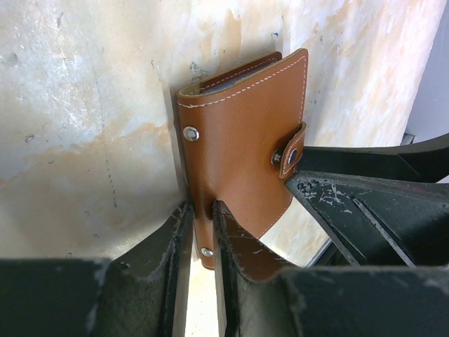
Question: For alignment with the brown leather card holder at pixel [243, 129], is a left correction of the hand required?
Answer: No.

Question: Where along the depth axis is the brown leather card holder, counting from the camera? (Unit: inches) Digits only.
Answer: 5.4

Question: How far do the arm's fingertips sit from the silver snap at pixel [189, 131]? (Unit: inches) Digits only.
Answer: 1.7

